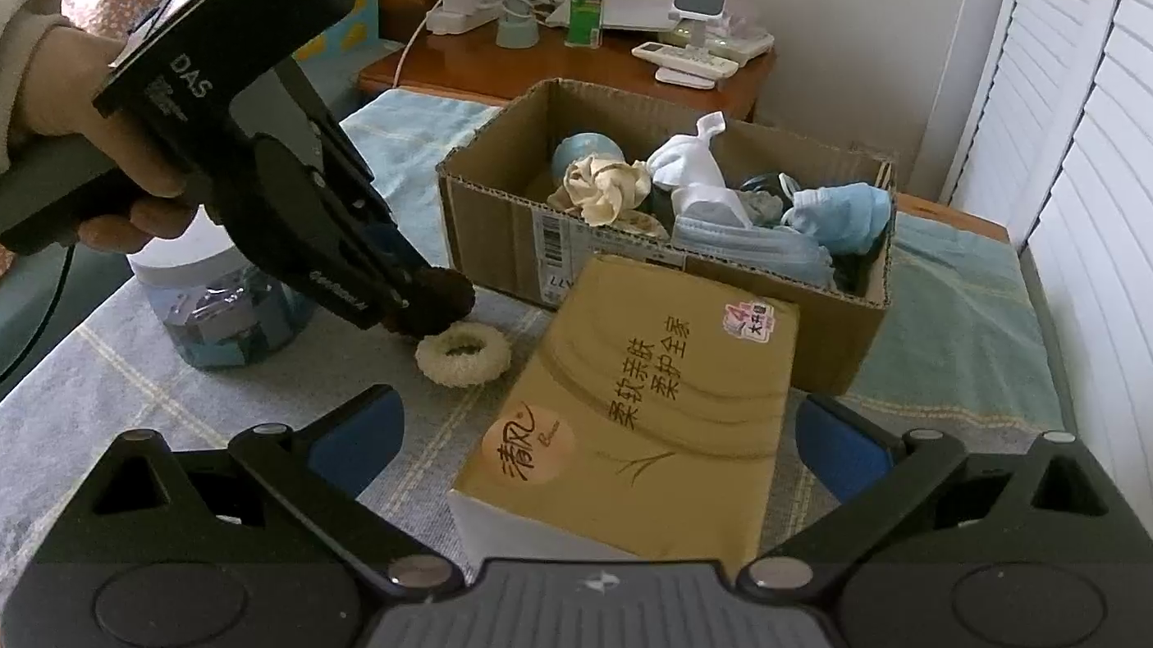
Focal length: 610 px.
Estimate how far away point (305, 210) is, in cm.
18.4
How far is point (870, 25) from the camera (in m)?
0.83
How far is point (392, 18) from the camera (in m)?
0.87
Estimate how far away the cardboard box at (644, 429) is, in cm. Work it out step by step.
Physical size: about 9.0 cm
Endpoints: (506, 402), (775, 455)
Apparent size = sqrt((775 - 506)^2 + (455 - 402)^2) = 274 px
Distance from the camera = focal length * physical size / apparent size = 610 * 9.0 / 274 = 20.0 cm
